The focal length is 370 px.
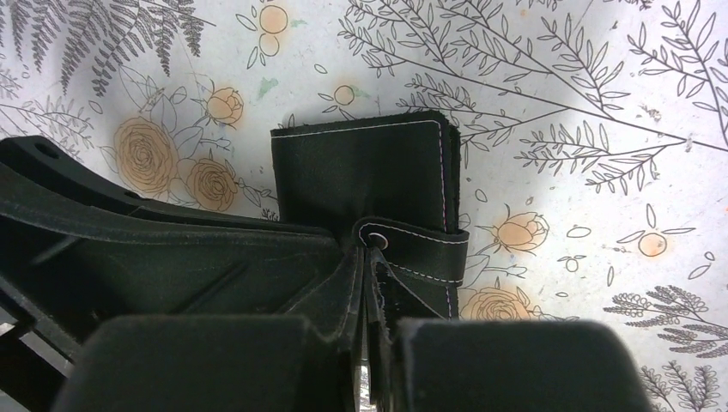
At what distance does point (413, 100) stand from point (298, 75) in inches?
1.97

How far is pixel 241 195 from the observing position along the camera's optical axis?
0.590 ft

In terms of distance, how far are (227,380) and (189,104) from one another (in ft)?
0.568

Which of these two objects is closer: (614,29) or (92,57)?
(614,29)

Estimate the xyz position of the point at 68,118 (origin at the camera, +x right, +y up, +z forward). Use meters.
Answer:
(-0.160, 0.049, 0.196)

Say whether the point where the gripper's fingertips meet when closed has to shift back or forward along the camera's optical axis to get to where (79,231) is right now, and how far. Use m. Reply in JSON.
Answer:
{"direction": "back", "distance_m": 0.045}

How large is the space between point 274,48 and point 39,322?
0.124m

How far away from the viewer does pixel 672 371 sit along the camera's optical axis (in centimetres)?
14.8

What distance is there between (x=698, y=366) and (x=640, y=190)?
0.251 ft

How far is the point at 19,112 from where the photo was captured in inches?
8.02

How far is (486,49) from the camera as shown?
5.31 inches

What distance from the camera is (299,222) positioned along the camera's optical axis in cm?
16.3

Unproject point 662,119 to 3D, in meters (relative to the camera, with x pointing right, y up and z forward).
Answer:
(0.101, 0.031, 0.126)

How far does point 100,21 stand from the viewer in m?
0.175

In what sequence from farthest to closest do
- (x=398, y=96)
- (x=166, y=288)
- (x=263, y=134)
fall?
(x=263, y=134) → (x=398, y=96) → (x=166, y=288)

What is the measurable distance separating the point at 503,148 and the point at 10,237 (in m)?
0.159

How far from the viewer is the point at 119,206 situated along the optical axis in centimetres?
13.2

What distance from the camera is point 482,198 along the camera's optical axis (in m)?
0.150

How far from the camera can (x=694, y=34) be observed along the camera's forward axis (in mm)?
118

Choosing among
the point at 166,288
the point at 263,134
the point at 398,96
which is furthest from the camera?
the point at 263,134

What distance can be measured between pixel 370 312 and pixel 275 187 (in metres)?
0.105

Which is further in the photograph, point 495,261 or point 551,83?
point 495,261

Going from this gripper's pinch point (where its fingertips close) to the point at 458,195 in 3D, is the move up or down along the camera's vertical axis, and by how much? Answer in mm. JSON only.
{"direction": "up", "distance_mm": 24}

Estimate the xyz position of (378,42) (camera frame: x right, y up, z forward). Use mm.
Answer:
(4, 65, 144)

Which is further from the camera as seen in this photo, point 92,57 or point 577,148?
point 92,57

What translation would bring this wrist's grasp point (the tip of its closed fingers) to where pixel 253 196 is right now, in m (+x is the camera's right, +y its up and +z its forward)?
(-0.054, 0.025, 0.029)

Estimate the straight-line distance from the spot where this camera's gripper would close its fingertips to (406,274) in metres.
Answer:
0.019
